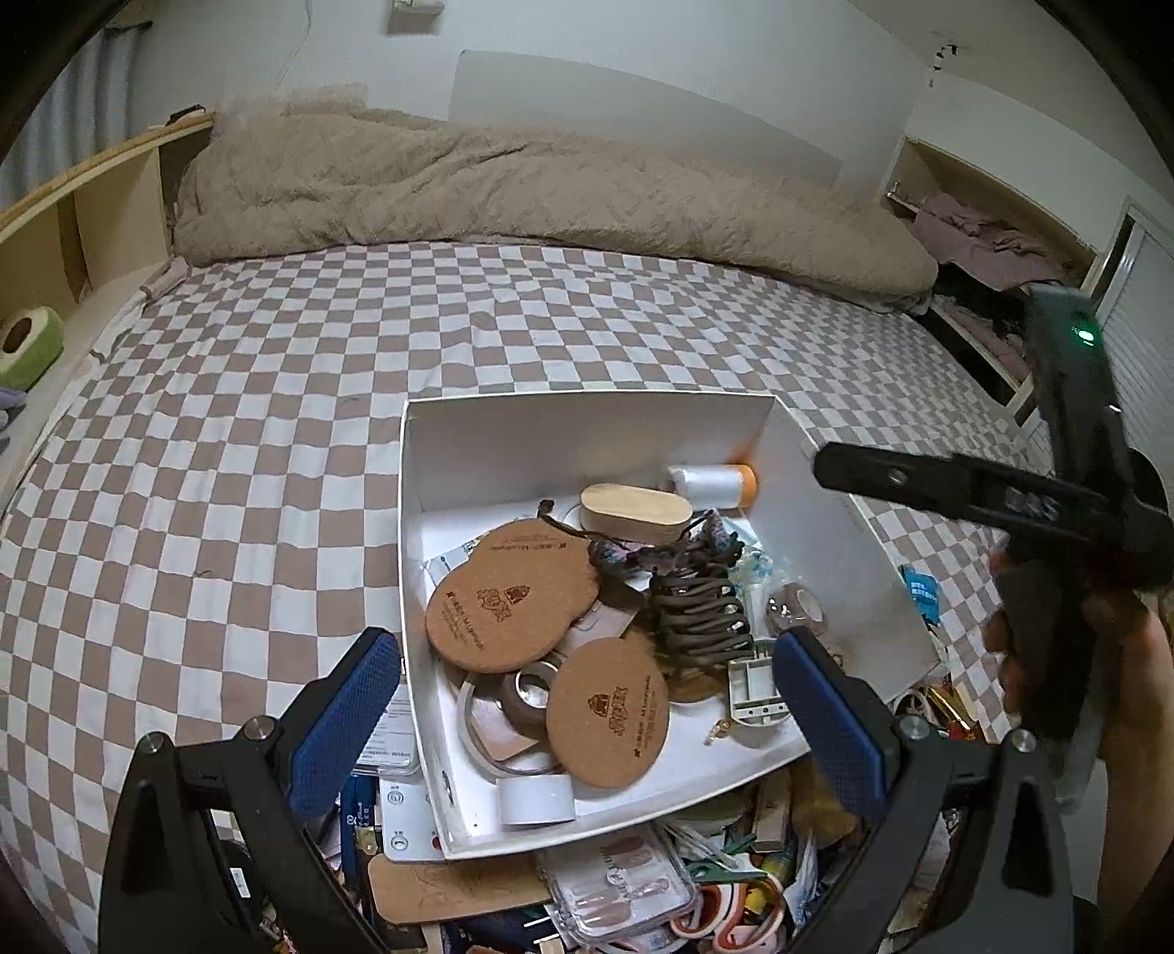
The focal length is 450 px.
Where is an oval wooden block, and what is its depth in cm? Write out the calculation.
Position in the image: (636, 514)
Edge pixels: (579, 504), (687, 524)
Apparent span = √((687 − 579)² + (524 − 504)²) = 110 px
Real span ≈ 8.9 cm
Depth = focal length × real span ÷ apparent span = 450 × 8.9 ÷ 110 = 36.4 cm
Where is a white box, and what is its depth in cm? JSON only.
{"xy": [587, 441], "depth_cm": 36.0}
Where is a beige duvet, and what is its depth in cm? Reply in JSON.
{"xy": [513, 191], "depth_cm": 72.7}
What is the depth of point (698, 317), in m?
0.723
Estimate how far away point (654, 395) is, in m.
0.346
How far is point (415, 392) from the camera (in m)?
0.466
